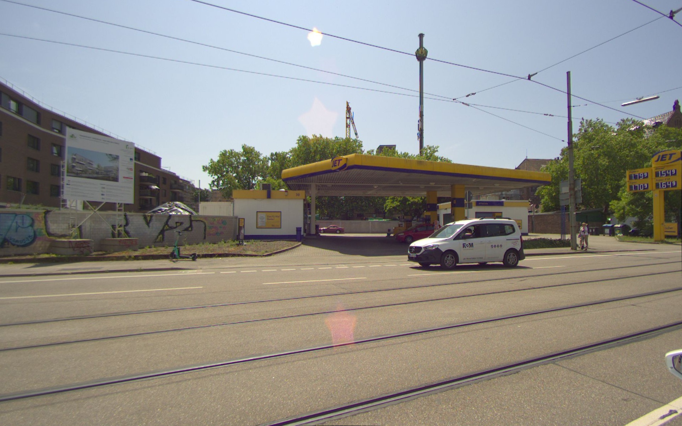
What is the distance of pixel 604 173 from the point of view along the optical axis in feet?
172

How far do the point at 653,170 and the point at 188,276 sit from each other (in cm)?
4005

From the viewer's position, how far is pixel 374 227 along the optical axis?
191ft

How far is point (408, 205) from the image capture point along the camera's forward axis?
221 ft

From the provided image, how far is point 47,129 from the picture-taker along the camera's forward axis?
4986 cm

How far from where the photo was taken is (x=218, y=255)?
52.6 feet

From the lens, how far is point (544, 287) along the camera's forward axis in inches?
337

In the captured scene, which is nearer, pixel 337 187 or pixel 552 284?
pixel 552 284

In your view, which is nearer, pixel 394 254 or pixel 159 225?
pixel 394 254

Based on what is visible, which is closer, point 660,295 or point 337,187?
point 660,295

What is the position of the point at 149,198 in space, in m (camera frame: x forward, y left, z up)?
(79.78, 44.41, 3.80)

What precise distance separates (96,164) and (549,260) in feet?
68.3

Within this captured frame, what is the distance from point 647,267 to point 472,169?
13.8m

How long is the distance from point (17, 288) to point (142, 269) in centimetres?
430

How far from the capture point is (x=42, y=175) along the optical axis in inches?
1929

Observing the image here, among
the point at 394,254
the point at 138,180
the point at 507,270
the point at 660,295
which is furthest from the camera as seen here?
the point at 138,180

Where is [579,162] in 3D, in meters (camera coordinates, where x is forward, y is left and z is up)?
(55.94, -37.68, 8.16)

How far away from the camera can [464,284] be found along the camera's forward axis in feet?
29.0

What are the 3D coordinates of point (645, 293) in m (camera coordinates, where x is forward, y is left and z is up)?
(7.67, -6.62, -1.65)

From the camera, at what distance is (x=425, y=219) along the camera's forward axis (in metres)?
30.4

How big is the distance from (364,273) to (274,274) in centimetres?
272

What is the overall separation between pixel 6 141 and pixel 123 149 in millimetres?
38248

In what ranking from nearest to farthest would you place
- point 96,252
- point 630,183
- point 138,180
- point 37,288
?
point 37,288 → point 96,252 → point 630,183 → point 138,180
